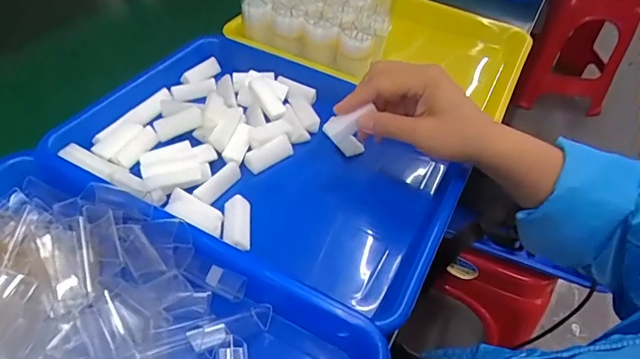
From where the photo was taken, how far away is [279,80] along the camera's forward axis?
1.597 ft

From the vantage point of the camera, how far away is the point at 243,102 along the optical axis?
0.47m

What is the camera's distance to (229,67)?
1.678ft

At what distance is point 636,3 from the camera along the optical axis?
1695 mm

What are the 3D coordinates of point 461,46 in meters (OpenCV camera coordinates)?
(0.212, -0.198, 0.674)

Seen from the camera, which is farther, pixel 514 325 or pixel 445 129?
pixel 514 325

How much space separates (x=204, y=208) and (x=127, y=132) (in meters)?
0.12

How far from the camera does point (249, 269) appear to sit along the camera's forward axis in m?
0.31

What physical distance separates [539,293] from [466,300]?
115 mm

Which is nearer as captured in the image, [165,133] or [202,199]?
[202,199]

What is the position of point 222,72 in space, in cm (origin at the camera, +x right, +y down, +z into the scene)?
(-11.1, -12.2, 51.4)

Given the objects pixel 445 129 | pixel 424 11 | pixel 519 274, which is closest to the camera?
pixel 445 129

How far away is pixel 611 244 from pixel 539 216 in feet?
0.18

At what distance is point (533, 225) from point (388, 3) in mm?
412

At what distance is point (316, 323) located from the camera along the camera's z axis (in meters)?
0.30

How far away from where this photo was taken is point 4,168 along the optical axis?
34.8 cm

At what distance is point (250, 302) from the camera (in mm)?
312

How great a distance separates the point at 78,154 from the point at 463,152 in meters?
0.31

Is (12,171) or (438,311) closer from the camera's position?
(12,171)

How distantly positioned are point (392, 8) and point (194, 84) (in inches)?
13.42

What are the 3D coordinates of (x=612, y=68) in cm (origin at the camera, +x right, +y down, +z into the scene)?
(106.0, -40.0, 163.7)

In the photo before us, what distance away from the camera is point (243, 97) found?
470 mm

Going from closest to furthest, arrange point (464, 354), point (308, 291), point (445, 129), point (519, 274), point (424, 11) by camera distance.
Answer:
point (308, 291)
point (445, 129)
point (464, 354)
point (424, 11)
point (519, 274)
